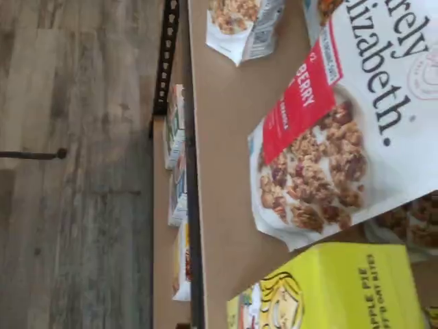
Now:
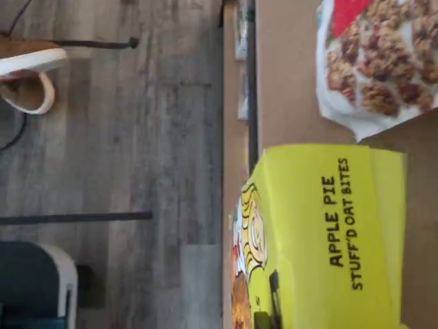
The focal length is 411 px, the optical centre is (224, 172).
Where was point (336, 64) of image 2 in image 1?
[268, 186]
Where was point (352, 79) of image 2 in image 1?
[283, 199]
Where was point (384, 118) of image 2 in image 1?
[311, 233]
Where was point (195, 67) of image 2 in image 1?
[124, 176]
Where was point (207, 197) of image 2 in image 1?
[135, 309]
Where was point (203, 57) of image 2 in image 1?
[133, 167]
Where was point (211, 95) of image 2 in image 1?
[140, 203]
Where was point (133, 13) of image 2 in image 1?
[63, 125]
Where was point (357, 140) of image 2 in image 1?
[290, 250]
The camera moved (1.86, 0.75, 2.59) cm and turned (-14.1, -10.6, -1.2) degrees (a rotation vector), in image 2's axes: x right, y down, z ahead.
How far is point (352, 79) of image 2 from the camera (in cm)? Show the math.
Same point in image 1: (283, 199)
Lens distortion: small
With the camera's turn undone = (283, 199) rotated by (14.1, 10.6, 1.2) degrees = (366, 98)
Shift in y = 98 - 79 = 19 px
Pixels from centre = 98 - 172 = -74 px
Depth = (focal length × move down - pixels from centre × move ahead) / shift = (411 × 0.75 - (-74) × 2.59) / 19 = (308.25 - (-191.66)) / 19 = 499.91 / 19 = 26.3 cm
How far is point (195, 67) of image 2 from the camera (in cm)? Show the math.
Same point in image 1: (124, 176)
Lens distortion: small
With the camera's turn undone = (124, 176) rotated by (14.1, 10.6, 1.2) degrees = (202, 73)
Shift in x = 202 - 195 = 7 px, too small to triangulate
Depth by eye ≈ 111.8 cm
